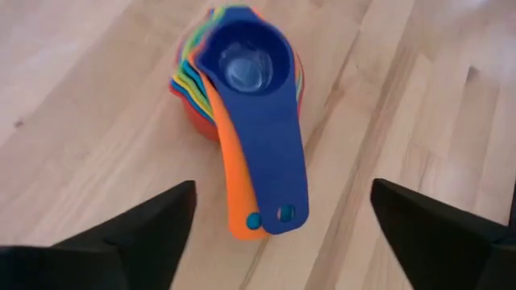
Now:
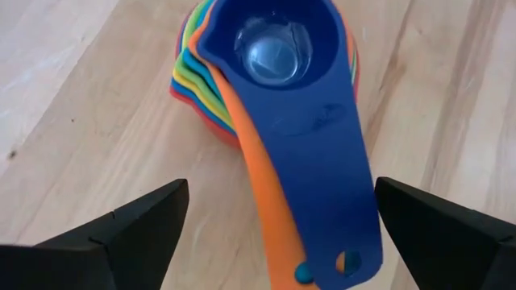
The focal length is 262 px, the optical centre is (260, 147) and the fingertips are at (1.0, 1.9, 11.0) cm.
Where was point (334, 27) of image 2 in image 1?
[288, 58]
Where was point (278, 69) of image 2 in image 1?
[248, 81]
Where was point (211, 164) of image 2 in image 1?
[189, 150]
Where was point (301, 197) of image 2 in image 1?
[258, 168]
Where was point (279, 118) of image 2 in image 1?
[247, 115]
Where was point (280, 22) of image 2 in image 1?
[252, 49]
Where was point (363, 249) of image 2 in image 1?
[296, 205]
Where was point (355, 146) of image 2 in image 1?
[293, 138]
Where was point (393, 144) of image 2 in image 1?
[330, 148]
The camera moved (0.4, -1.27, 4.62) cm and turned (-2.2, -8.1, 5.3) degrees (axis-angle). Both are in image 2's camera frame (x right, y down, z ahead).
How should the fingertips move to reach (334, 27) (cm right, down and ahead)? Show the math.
Match in image 1: (288, 58)
Lens distortion: small
Corrected for the turn = (288, 58) rotated by (2.2, 8.1, -5.3) degrees = (318, 40)
Disparity in x = 318 - 334 = -16 px
Pixels from centre = 318 - 260 = 58 px
Depth = (focal length * move right - pixels from centre * move ahead) / disparity = (262 * 0.4 - 58 * 4.62) / (-16) = (104.8 - 267.96) / (-16) = -163.16 / (-16) = 10.2 cm
Right of the camera = (x - centre x) * depth / focal length = (334 - 260) * 10.2 / 262 = 2.9 cm
Down from the camera = (y - centre y) * depth / focal length = (27 - 147) * 10.2 / 262 = -4.7 cm
Offset = (right, down, depth) - fingertips = (2.9, -4.7, 10.2) - (1.0, 1.9, 11.0) = (1.9, -6.6, -0.8) cm
Is that point where the fingertips would close? no
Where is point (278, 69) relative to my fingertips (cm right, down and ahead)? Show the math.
Match in image 1: (248, 81)
Lens distortion: small
Corrected for the turn = (248, 81) rotated by (2.2, 8.1, -5.3) degrees = (279, 70)
Disparity in x = 279 - 278 = 1 px, too small to triangulate
Depth by eye: about 11.1 cm
Right of the camera = (x - centre x) * depth / focal length = (278 - 260) * 11.1 / 262 = 0.8 cm
Down from the camera = (y - centre y) * depth / focal length = (69 - 147) * 11.1 / 262 = -3.3 cm
Offset = (right, down, depth) - fingertips = (0.8, -3.3, 11.1) - (1.0, 1.9, 11.0) = (-0.2, -5.2, 0.1) cm
Is that point where the fingertips would close? no
